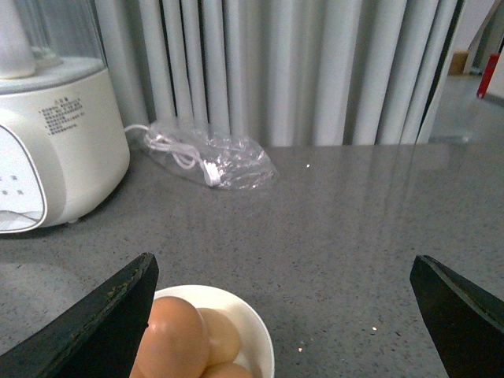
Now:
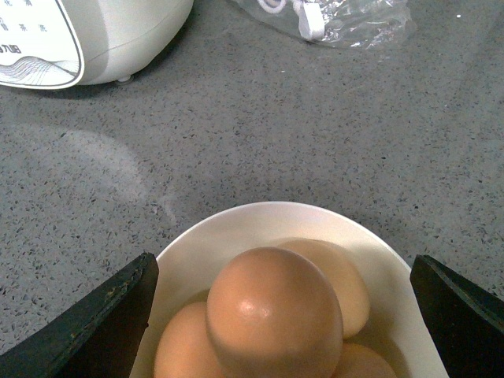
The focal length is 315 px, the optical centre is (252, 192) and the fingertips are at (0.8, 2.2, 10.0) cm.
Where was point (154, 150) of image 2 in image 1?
[97, 270]
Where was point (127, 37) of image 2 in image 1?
[80, 192]
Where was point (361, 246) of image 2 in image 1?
[235, 308]
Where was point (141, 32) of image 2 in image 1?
[91, 188]
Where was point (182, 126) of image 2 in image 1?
[119, 251]
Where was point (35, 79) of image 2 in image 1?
[2, 226]
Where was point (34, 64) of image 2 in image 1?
[5, 216]
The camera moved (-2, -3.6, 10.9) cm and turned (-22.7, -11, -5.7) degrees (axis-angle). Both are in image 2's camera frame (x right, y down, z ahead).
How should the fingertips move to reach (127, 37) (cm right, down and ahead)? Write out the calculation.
Match in image 1: (80, 192)
Lens distortion: small
Without the rotation = (80, 192) rotated by (22.7, 11, 5.7) degrees = (148, 51)
Disparity in x = 148 - 127 = 21 px
Pixels from centre = 148 - 252 = -104 px
Depth = (focal length * move right - pixels from centre * move ahead) / disparity = (315 * (-2) - (-104) * 10.9) / 21 = (-630 - (-1133.6)) / 21 = 503.6 / 21 = 24.0 cm
Right of the camera ~ -9.7 cm
Down from the camera ~ -12.0 cm
From the fingertips = (right, down, depth) - fingertips = (-9.7, -12.0, 24.0) - (0.8, 2.2, 10.0) = (-10.5, -14.2, 14.0) cm
If I closed now, would that point be between the fingertips? no
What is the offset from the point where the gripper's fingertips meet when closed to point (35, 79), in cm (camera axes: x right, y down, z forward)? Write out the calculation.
Match in image 1: (2, 226)
Lens distortion: small
Without the rotation = (2, 226) rotated by (22.7, 11, 5.7) degrees = (84, 81)
Disparity in x = 84 - 35 = 49 px
Pixels from centre = 84 - 252 = -168 px
Depth = (focal length * move right - pixels from centre * move ahead) / disparity = (315 * (-2) - (-168) * 10.9) / 49 = (-630 - (-1831.2)) / 49 = 1201.2 / 49 = 24.5 cm
Right of the camera ~ -17.1 cm
Down from the camera ~ -9.0 cm
From the fingertips = (right, down, depth) - fingertips = (-17.1, -9.0, 24.5) - (0.8, 2.2, 10.0) = (-17.9, -11.2, 14.5) cm
If I closed now, would that point be between the fingertips? no
